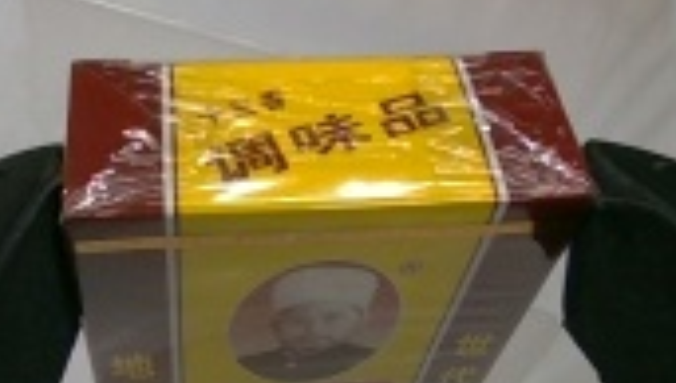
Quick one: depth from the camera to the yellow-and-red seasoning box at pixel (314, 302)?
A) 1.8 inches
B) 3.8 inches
B
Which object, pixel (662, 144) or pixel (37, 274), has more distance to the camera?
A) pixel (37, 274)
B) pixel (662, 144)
B
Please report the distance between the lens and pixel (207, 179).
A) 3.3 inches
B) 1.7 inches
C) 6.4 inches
A
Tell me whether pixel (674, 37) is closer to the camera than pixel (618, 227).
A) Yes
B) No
B
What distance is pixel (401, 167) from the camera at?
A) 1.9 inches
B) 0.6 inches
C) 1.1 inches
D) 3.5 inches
D
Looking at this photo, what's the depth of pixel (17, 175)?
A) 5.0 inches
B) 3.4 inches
B
